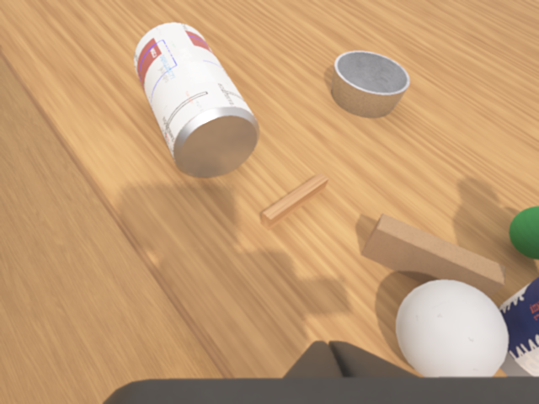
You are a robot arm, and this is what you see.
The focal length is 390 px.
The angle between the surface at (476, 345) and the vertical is 53 deg.
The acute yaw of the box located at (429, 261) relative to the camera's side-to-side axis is 25 deg.
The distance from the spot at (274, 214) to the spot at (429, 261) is 10.6 cm.
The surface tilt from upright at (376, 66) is 7 deg.
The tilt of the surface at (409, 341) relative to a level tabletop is 83 deg.
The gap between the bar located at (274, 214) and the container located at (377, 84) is 10.3 cm.
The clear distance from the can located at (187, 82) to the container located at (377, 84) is 10.9 cm.
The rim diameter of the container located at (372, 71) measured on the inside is 7.0 cm.
